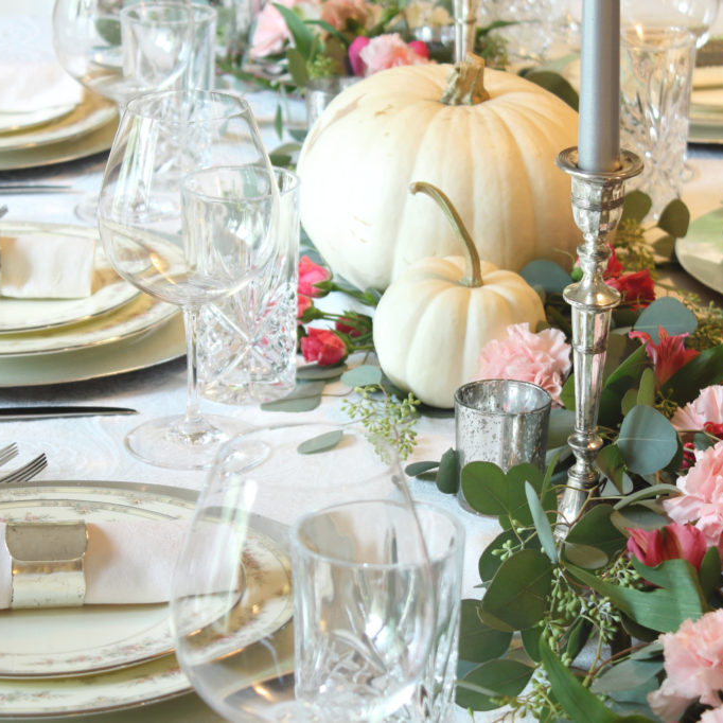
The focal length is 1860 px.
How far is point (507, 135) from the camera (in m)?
1.34
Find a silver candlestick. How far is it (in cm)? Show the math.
Position in the image: (589, 313)
Edge pixels: (563, 534), (621, 153)
Size in pixels = √((621 − 563)² + (534 − 153)²) = 385 px
Physical size ≈ 20.4 cm
Depth = focal length × physical size / size in pixels = 1860 × 20.4 / 385 = 98.6 cm
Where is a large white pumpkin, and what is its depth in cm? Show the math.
Position in the image: (445, 159)
Edge pixels: (303, 184), (575, 143)
Size in pixels = √((575 − 303)² + (184 − 143)²) = 275 px
Physical size ≈ 19.9 cm
Depth = focal length × physical size / size in pixels = 1860 × 19.9 / 275 = 134.6 cm
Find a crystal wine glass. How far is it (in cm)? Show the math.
Position in the image: (189, 230)
Edge pixels: (182, 468), (189, 90)
Size in pixels = √((189 − 182)² + (468 − 90)²) = 378 px
Physical size ≈ 23.4 cm
Depth = focal length × physical size / size in pixels = 1860 × 23.4 / 378 = 115.1 cm
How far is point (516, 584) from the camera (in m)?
0.91
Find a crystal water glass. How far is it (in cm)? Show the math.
Position in the image: (257, 320)
Edge pixels: (231, 403), (298, 179)
Size in pixels = √((298 − 231)² + (403 − 179)²) = 234 px
Physical size ≈ 15.4 cm
Depth = focal length × physical size / size in pixels = 1860 × 15.4 / 234 = 122.4 cm
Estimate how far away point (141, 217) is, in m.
1.14
